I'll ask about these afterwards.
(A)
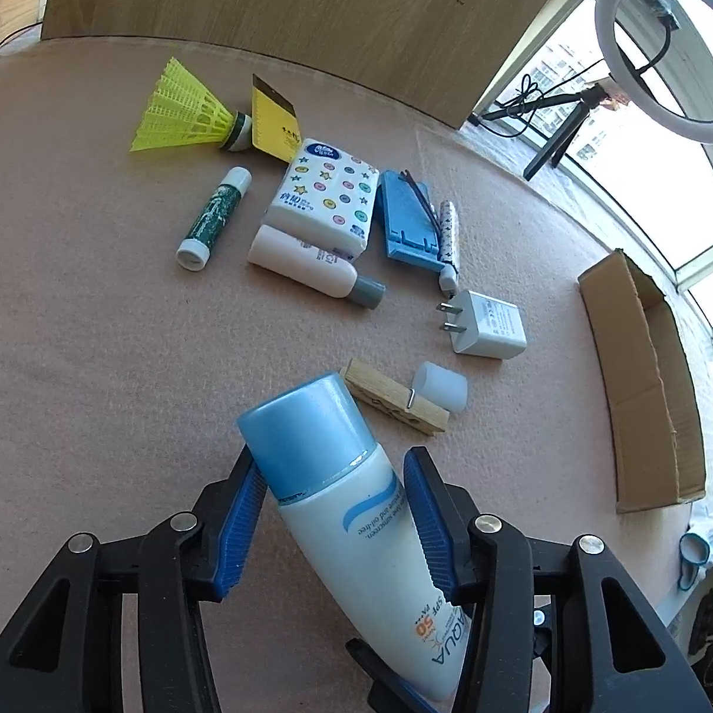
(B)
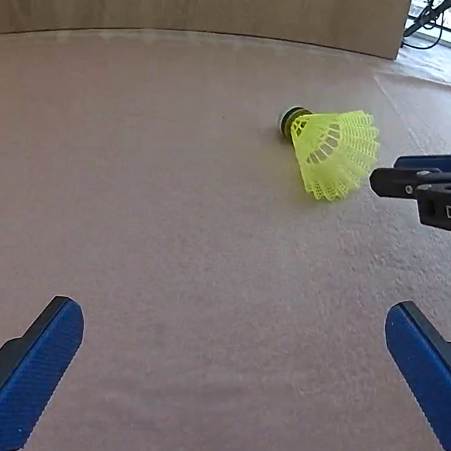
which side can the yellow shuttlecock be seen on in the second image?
Right

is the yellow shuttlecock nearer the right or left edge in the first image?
Left

